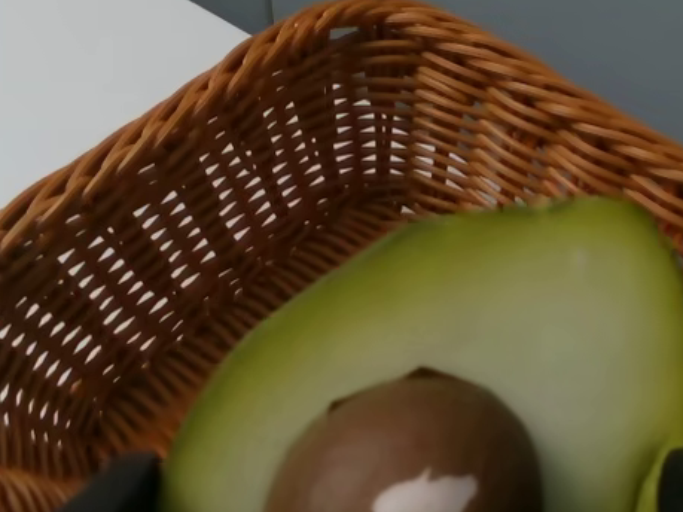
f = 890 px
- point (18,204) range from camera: 22.8cm
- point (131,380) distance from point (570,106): 14.9cm
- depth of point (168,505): 10.9cm
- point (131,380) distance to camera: 26.5cm
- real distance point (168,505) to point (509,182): 19.1cm
